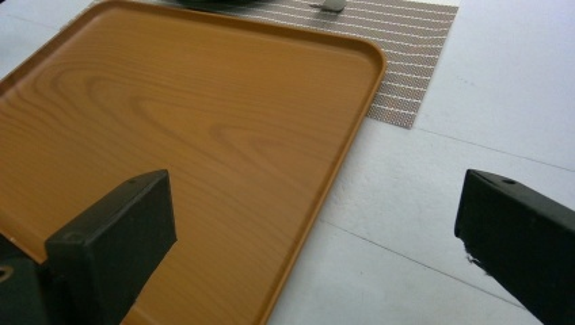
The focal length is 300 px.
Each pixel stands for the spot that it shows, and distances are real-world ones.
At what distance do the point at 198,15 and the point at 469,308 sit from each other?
34.9 cm

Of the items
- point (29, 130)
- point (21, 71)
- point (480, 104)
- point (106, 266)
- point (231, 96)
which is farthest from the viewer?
point (21, 71)

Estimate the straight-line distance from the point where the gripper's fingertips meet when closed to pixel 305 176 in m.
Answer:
0.094

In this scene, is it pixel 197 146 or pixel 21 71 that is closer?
pixel 197 146

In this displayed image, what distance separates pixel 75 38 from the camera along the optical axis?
1.172ft

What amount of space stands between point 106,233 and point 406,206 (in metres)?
0.171

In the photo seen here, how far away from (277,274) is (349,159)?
0.304ft

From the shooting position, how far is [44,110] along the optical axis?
0.970 ft

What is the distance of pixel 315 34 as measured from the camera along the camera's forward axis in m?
0.270

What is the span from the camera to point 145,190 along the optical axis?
7.7cm

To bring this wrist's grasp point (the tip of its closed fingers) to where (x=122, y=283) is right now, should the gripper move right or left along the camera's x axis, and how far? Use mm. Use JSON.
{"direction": "left", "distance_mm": 46}

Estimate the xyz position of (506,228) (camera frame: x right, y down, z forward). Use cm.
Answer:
(5.7, 1.7, 7.6)

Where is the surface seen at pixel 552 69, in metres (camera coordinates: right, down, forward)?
(0.200, -0.070, 0.221)

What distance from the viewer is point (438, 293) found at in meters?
0.161

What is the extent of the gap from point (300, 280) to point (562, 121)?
207 millimetres

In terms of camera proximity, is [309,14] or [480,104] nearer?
[480,104]

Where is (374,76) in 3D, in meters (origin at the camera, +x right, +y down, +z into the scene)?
(0.072, -0.070, 0.240)

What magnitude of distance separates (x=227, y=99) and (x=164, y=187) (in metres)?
0.183

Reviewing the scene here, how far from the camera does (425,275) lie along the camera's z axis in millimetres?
167

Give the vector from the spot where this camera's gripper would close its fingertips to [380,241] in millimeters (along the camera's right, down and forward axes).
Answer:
(48, 42, 67)

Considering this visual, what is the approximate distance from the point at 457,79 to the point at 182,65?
0.815 feet

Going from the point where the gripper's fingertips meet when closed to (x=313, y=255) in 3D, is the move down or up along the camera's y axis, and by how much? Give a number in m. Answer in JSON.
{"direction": "down", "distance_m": 0.051}

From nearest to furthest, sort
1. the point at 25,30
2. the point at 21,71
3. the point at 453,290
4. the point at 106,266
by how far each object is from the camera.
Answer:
the point at 106,266 → the point at 453,290 → the point at 21,71 → the point at 25,30

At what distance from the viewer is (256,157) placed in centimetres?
22.1

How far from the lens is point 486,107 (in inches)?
8.47

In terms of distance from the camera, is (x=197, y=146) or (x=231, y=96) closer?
(x=197, y=146)

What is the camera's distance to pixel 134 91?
0.285 meters
